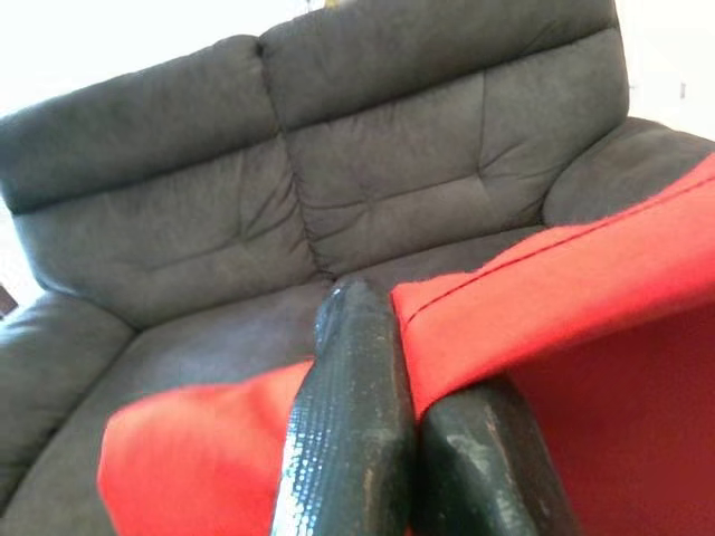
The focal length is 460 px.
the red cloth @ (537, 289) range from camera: 6.2 centimetres
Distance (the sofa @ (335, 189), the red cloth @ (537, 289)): 90.3 centimetres
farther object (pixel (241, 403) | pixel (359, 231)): pixel (359, 231)
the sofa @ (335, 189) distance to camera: 94.7 centimetres
